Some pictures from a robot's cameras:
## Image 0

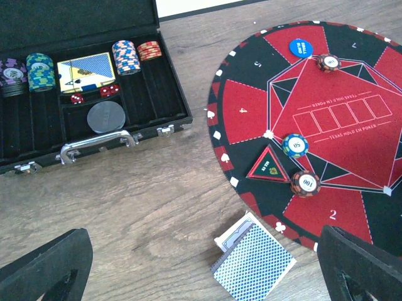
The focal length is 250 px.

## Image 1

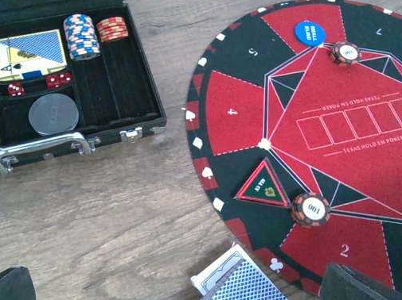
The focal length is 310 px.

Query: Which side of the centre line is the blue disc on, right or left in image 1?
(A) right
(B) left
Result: A
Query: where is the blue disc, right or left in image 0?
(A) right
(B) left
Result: A
